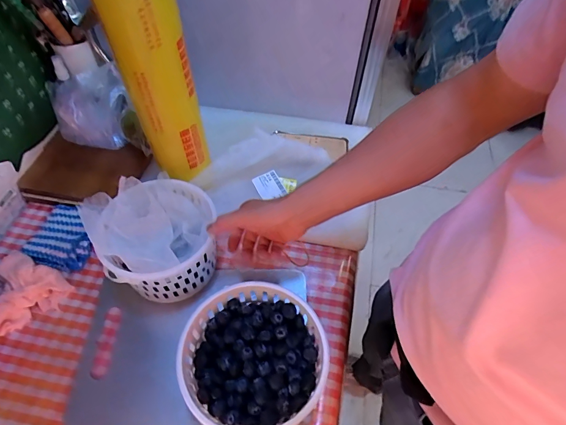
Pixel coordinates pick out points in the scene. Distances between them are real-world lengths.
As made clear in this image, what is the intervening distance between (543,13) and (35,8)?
74.9 cm

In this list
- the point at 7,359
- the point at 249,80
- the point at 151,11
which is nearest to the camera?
the point at 151,11

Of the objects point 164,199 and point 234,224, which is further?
point 164,199

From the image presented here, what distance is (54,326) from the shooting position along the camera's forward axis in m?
0.551

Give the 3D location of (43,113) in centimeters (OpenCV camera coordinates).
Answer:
(-49.4, -20.4, 72.7)

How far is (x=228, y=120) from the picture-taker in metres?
0.815

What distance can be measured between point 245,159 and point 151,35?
10.40 inches

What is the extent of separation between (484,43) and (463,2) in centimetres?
26.4

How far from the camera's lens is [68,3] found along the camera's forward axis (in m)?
0.665

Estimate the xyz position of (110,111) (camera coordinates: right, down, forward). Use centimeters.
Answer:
(-35.7, -20.8, 73.2)

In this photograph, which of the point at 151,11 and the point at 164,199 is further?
the point at 164,199

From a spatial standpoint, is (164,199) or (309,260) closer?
(164,199)

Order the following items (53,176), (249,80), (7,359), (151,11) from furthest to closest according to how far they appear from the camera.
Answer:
(249,80)
(53,176)
(7,359)
(151,11)

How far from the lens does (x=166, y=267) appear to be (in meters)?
0.491

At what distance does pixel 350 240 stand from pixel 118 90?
1.738 ft

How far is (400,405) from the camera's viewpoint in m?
0.503

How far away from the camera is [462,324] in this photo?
29.5cm

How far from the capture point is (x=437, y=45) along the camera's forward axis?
1.887 m

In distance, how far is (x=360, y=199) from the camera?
1.484 feet

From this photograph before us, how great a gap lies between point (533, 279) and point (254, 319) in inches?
12.04

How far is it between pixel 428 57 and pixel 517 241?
6.493 ft

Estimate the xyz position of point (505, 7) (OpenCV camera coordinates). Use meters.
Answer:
(1.049, -0.970, 1.750)

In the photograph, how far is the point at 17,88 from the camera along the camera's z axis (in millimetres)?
674
